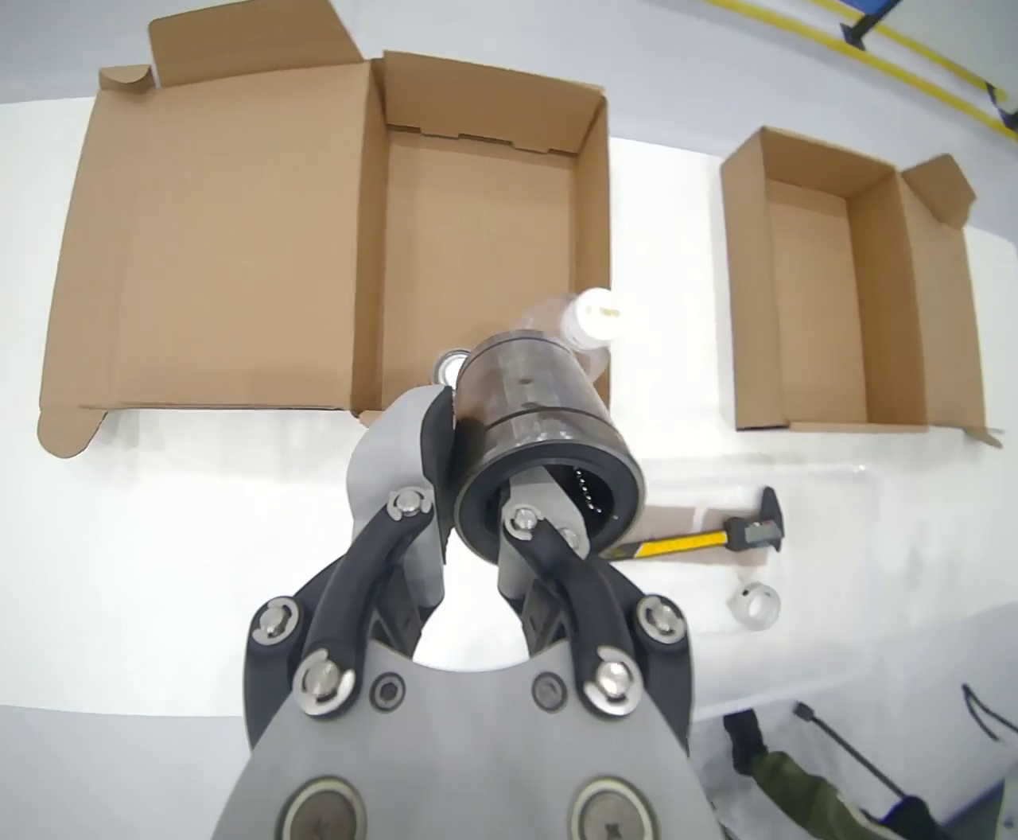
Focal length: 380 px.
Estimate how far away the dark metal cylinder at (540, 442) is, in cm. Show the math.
Physical size ≈ 4.8 cm
Endpoints: (455, 451), (618, 434)
Size in the image = √((618 − 455)² + (451 − 434)²) = 164 px
Depth = focal length × physical size / size in the image = 380 × 4.8 / 164 = 11.1 cm
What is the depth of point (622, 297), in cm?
40.8
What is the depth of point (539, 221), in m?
0.392
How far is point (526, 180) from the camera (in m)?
0.391
